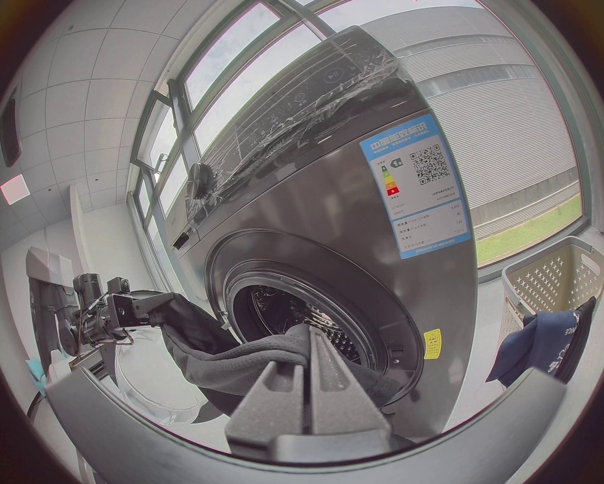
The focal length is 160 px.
The camera depth at the point at (220, 154) is 20 cm.
From the lens, the point at (266, 188) is about 18 cm away.
The estimated depth of the point at (164, 170) from the camera is 170 cm.
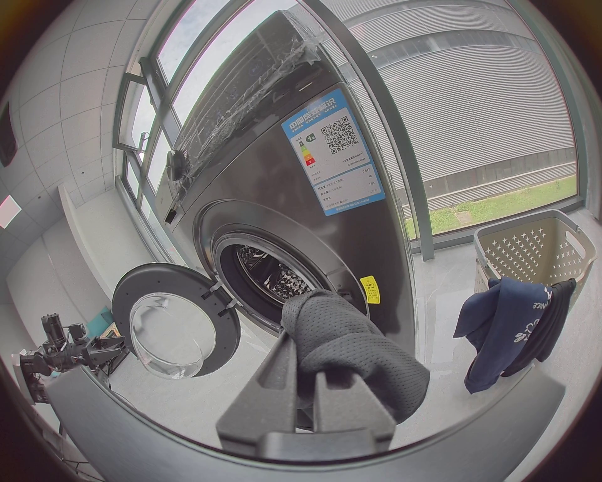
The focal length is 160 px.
The camera depth at the point at (201, 170) is 22 cm.
From the lens, the point at (398, 112) is about 49 cm away.
The estimated depth of the point at (363, 169) from the camera is 14 cm.
